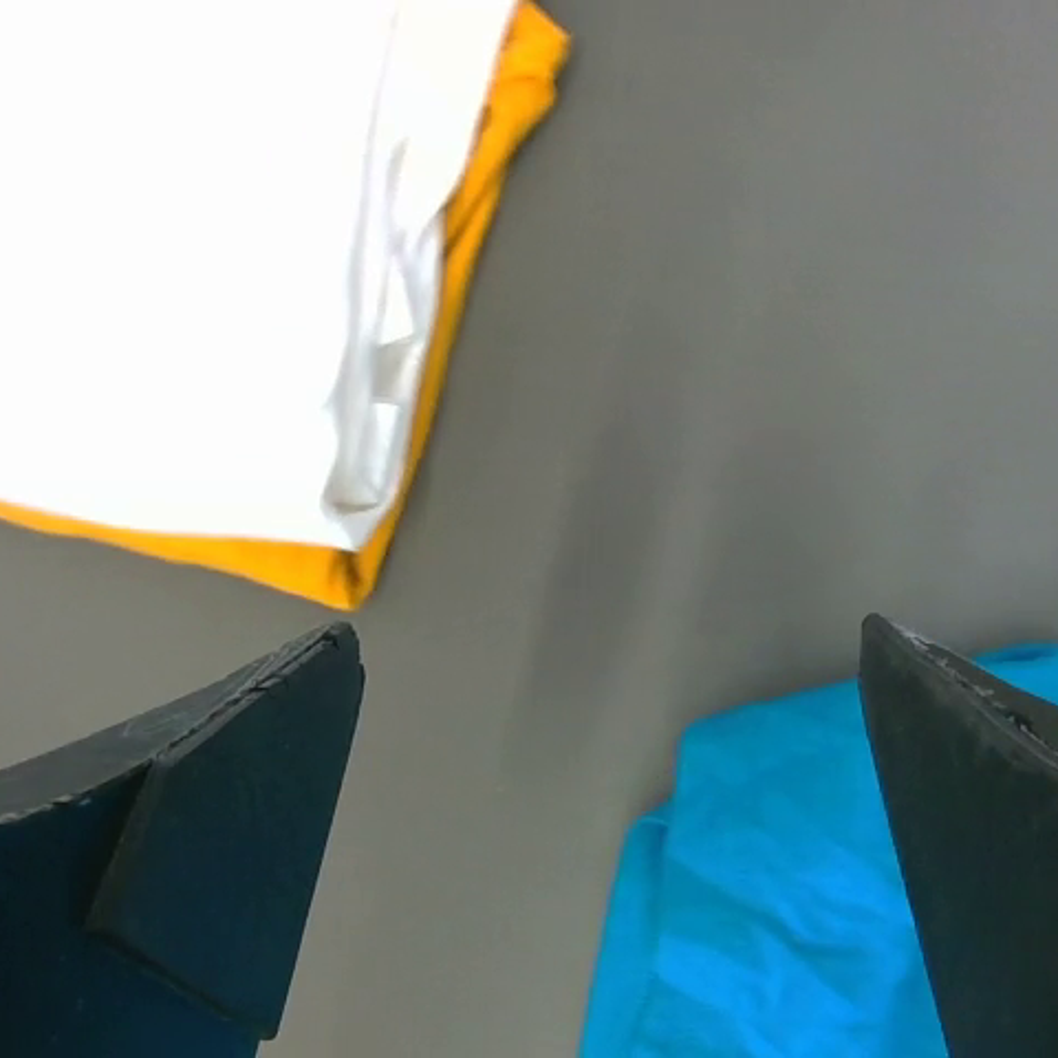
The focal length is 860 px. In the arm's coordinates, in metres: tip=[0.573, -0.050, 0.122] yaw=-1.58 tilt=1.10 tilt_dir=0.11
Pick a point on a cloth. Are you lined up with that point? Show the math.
Cloth: pixel (757, 931)
Spot straight below the gripper: (684, 670)
Gap right in the image ≈ 0.017 m
Gap up in the image ≈ -0.066 m
Image right, in the arm's axes = (cos(yaw), sin(yaw)) = (cos(-1.58), sin(-1.58)) = (-0.009, -1.000)
Image up, in the arm's axes = (-sin(yaw), cos(yaw)) = (1.000, -0.009)
Move = gap right × image right + gap up × image up = 0.017 × (-0.009, -1.000) + (-0.066) × (1.000, -0.009) = (-0.066, -0.016) m
Target = tip + move = (0.573, -0.050) + (-0.066, -0.016) = (0.507, -0.066) m
Distance to move = √((-0.066)² + (-0.016)²) = 0.068 m
Lined up (within 0.02 m)? 0.068 ≥ 0.02, so no
